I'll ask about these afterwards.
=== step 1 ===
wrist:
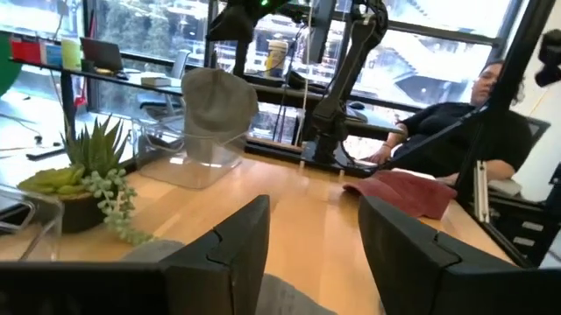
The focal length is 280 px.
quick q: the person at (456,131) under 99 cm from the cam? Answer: yes
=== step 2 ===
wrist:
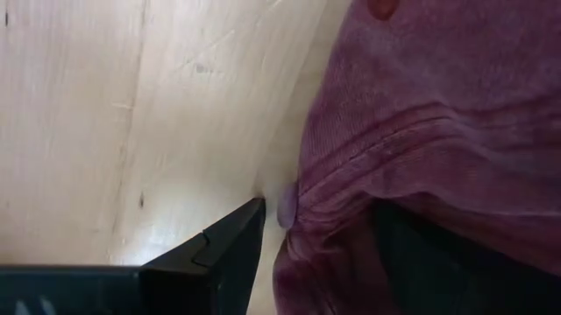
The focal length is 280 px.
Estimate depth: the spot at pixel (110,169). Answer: I'd say 9 cm.
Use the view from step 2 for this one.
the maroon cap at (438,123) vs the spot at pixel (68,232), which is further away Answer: the spot at pixel (68,232)
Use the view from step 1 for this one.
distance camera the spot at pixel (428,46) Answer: I'd estimate 303 cm.
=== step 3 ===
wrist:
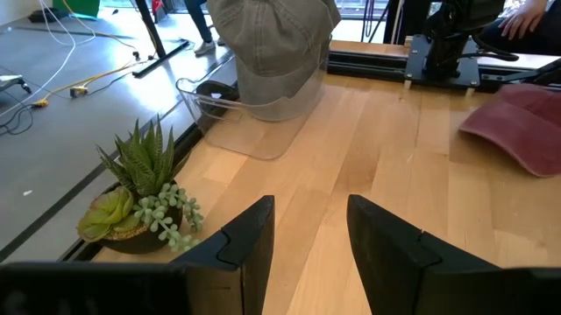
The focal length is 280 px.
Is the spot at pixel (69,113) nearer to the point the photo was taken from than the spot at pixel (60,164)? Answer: no
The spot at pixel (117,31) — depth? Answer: Close to 348 cm.
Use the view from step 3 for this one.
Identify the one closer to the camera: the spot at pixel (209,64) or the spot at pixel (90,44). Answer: Should be the spot at pixel (209,64).
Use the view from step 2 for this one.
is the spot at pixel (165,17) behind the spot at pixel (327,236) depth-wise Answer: no
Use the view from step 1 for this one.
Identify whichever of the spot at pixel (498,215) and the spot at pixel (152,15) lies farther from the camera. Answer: The spot at pixel (152,15) is farther.
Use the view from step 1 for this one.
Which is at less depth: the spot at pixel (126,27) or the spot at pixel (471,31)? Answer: It looks like the spot at pixel (471,31) is nearer.
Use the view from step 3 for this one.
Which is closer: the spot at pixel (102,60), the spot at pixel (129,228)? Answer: The spot at pixel (129,228) is the nearer one.
